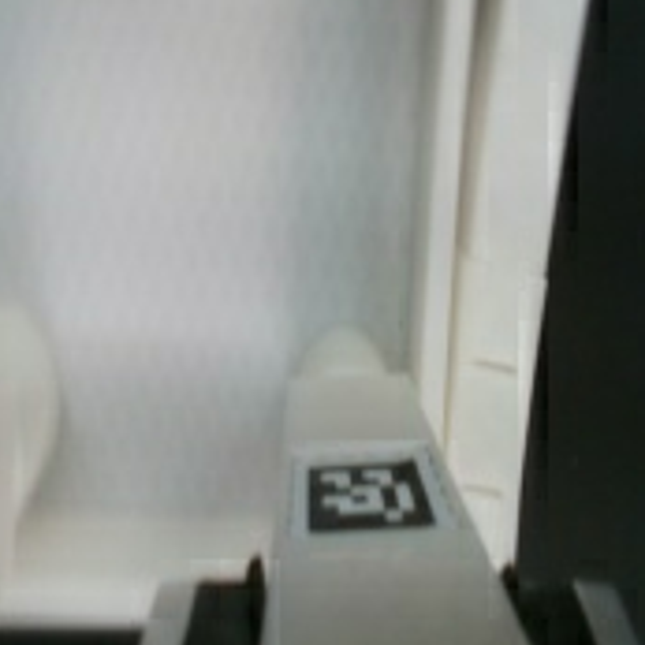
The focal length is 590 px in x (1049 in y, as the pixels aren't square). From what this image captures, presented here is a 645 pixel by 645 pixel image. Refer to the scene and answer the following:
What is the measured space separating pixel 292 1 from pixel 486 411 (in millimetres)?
84

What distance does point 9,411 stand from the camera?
6.06 inches

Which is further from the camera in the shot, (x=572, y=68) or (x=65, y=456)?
(x=65, y=456)

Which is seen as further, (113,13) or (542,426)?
(542,426)

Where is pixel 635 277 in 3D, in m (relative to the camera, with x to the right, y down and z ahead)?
(0.099, -0.008, 0.184)

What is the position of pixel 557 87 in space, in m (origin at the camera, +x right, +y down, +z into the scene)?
(0.059, -0.033, 0.146)

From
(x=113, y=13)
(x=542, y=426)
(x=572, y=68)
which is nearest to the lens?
(x=572, y=68)

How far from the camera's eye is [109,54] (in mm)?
169

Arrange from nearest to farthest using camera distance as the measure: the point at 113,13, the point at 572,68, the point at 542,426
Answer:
the point at 572,68 < the point at 113,13 < the point at 542,426

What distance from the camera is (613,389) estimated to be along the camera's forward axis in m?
0.189

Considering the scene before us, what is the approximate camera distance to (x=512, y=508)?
0.531 ft

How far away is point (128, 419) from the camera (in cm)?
18.4

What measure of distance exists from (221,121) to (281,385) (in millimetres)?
48

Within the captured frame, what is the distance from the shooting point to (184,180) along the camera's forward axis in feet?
0.571

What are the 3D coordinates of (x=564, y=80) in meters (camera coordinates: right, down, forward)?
(0.061, -0.034, 0.146)

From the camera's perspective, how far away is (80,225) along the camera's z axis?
6.90 inches

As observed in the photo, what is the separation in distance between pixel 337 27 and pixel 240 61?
0.093ft

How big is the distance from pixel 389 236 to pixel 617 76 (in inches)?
2.91

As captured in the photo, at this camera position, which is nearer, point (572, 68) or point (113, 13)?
point (572, 68)

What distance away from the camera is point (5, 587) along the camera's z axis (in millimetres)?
159

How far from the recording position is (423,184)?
16.5 centimetres

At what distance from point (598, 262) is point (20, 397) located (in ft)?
0.556

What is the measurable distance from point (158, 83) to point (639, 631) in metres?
0.187
